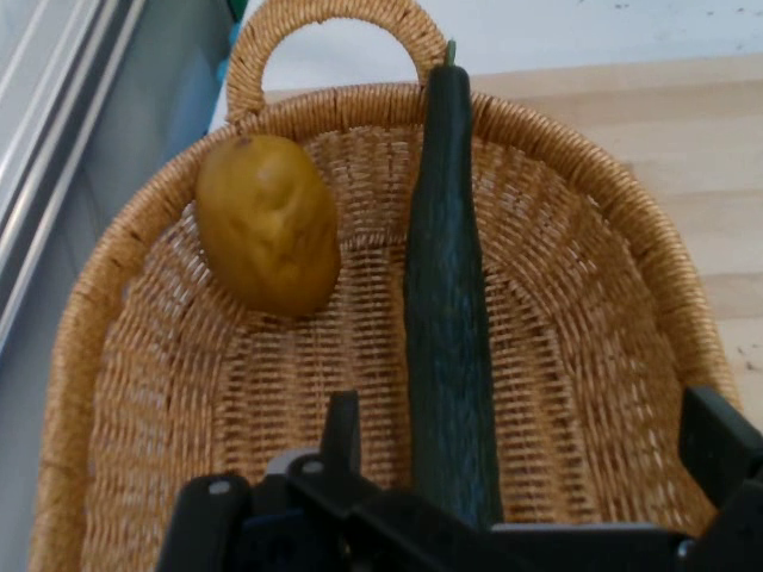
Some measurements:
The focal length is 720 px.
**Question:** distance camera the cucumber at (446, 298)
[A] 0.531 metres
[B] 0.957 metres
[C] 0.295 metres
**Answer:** C

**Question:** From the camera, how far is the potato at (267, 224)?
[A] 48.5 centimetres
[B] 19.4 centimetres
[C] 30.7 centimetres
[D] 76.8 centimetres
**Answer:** C

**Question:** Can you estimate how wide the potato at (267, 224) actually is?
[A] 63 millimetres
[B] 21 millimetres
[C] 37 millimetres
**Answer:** A

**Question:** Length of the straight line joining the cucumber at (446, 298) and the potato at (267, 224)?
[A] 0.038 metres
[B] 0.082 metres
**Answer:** B

